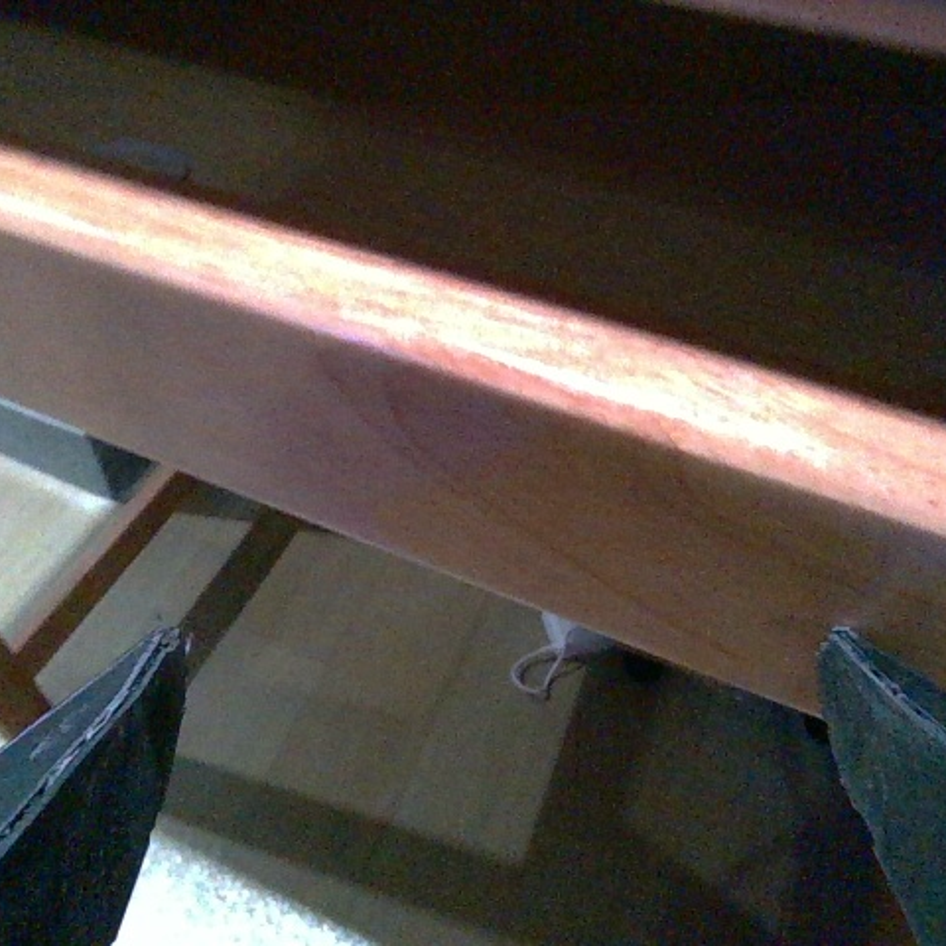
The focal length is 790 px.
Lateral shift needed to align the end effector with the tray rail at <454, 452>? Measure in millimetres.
5 to the left
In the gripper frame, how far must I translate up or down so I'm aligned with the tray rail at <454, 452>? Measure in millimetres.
21 up
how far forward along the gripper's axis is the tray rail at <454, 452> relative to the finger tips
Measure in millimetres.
17
